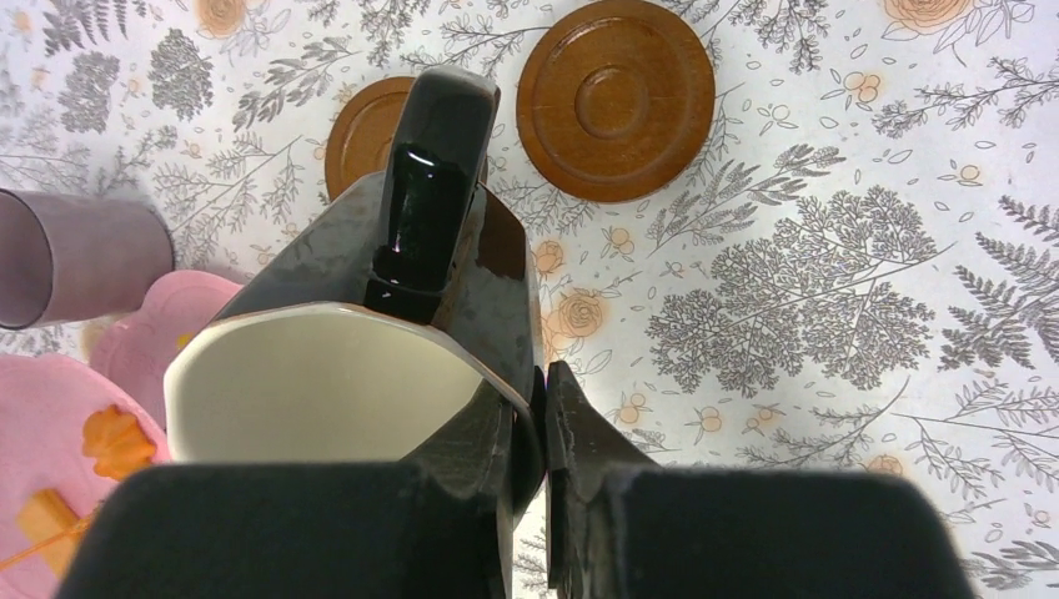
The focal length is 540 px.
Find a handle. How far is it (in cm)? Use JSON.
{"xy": [442, 134], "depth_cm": 9.4}
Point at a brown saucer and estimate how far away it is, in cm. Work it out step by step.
Pixel: (616, 86)
Edges: (517, 101), (713, 101)
Size in pixels = 713 - 517 = 196 px
True size ≈ 10.8 cm
Depth = focal length * true size / size in pixels = 540 * 10.8 / 196 = 29.8 cm
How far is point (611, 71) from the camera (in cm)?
29.7
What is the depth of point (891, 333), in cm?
28.2
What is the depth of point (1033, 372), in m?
0.266
